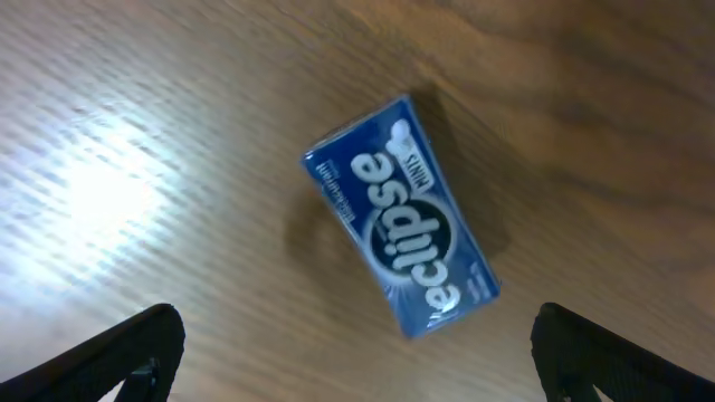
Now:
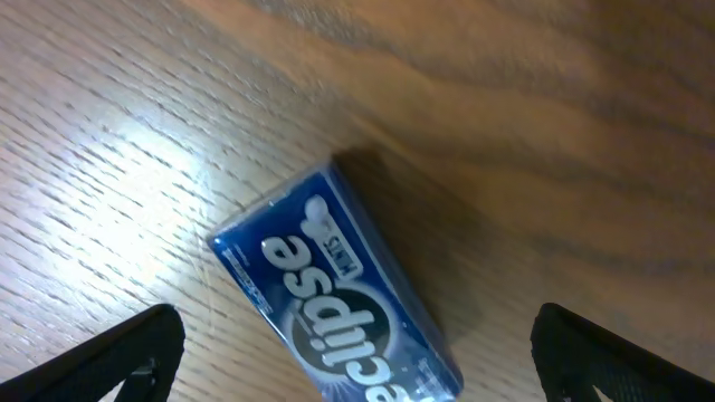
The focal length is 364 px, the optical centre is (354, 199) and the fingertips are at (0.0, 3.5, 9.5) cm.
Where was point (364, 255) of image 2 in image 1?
[434, 172]
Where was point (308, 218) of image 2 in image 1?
[393, 138]
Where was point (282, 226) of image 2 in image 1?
[370, 144]
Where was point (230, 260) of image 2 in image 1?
[322, 174]
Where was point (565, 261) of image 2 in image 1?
[578, 193]
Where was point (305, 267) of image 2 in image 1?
[387, 180]
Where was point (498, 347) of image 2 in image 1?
[521, 268]
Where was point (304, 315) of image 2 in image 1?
[381, 223]
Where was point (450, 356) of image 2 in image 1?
[489, 268]
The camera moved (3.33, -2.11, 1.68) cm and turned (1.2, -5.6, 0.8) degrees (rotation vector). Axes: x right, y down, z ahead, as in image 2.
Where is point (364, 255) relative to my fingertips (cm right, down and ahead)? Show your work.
Same point in image 1: (434, 172)
Lens distortion: small
With the camera's turn undone = (434, 172) rotated by (-1.2, 5.6, -0.8) degrees = (472, 178)
Shift in x = 472 − 364 = 108 px
Pixels from centre = 472 − 354 = 118 px
Depth = (focal length × move right − pixels from centre × move ahead) ÷ shift = (364 × 3.33 − 118 × 1.68) ÷ 108 = (1212.12 − 198.24) ÷ 108 = 1013.88 ÷ 108 = 9.4 cm
Right of the camera = (x − centre x) × depth ÷ focal length = (364 − 354) × 9.4 ÷ 364 = 0.3 cm
Down from the camera = (y − centre y) × depth ÷ focal length = (255 − 199) × 9.4 ÷ 364 = 1.4 cm
Offset = (right, down, depth) − fingertips = (0.3, 1.4, 9.4) − (0.0, 3.5, 9.5) = (0.3, -2.1, -0.1) cm
Between the fingers? no
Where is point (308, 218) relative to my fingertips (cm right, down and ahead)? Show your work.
Same point in image 1: (393, 138)
Lens distortion: small
With the camera's turn undone = (393, 138) rotated by (-1.2, 5.6, -0.8) degrees = (428, 144)
Shift in x = 428 − 308 = 120 px
Pixels from centre = 428 − 354 = 74 px
Depth = (focal length × move right − pixels from centre × move ahead) ÷ shift = (364 × 3.33 − 74 × 1.68) ÷ 120 = (1212.12 − 124.32) ÷ 120 = 1087.8 ÷ 120 = 9.1 cm
Right of the camera = (x − centre x) × depth ÷ focal length = (308 − 354) × 9.1 ÷ 364 = -1.1 cm
Down from the camera = (y − centre y) × depth ÷ focal length = (218 − 199) × 9.1 ÷ 364 = 0.5 cm
Offset = (right, down, depth) − fingertips = (-1.1, 0.5, 9.1) − (0.0, 3.5, 9.5) = (-1.1, -3.0, -0.4) cm
Between the fingers? no
